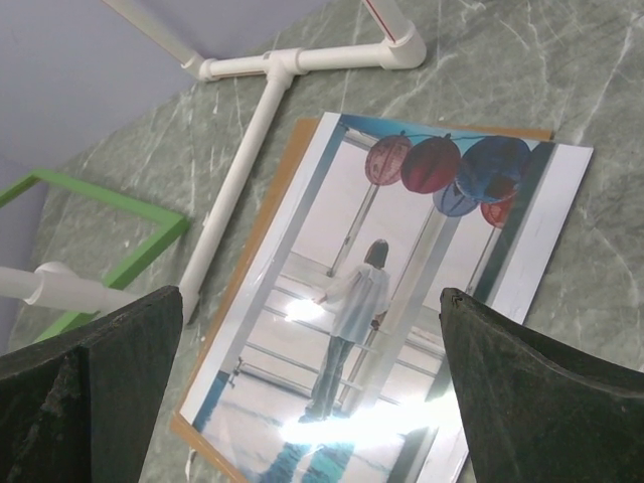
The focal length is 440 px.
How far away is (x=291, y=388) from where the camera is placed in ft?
1.416

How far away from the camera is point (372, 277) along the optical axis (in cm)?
42.4

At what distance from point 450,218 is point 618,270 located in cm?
13.7

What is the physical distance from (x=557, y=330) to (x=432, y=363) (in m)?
0.100

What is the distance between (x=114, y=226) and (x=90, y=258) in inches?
2.79

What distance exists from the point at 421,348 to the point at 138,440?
0.294 metres

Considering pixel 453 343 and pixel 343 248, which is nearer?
pixel 453 343

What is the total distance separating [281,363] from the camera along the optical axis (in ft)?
1.468

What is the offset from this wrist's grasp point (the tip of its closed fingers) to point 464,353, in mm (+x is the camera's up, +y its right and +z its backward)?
(-13, 44, 30)

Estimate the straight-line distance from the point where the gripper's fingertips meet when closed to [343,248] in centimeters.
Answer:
30.5

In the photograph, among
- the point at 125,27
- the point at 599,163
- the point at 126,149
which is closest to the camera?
the point at 599,163

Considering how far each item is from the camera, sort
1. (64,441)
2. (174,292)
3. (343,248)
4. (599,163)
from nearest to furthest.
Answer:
(64,441) < (174,292) < (599,163) < (343,248)

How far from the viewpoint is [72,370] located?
3.37 inches

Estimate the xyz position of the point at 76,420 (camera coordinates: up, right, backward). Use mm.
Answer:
(-36, -49, -87)

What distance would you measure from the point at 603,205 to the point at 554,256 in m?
0.053

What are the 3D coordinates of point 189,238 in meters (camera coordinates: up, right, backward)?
(0.004, -0.184, -0.608)

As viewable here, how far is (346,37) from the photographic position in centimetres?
56.8

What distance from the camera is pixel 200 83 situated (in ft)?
2.408

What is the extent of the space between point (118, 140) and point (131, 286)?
1.119 ft

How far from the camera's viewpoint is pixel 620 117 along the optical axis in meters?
0.351

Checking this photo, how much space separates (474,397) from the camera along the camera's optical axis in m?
0.112

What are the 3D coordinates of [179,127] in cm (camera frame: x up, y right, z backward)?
(18.9, -23.5, -72.1)

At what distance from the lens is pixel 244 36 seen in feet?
2.203

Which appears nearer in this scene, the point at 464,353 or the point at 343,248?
the point at 464,353

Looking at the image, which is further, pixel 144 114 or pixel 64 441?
pixel 144 114

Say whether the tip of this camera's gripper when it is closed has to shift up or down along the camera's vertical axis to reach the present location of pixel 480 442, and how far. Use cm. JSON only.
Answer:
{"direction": "down", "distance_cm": 3.2}

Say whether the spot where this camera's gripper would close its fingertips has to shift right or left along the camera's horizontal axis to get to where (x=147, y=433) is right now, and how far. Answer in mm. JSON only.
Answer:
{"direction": "left", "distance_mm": 44}
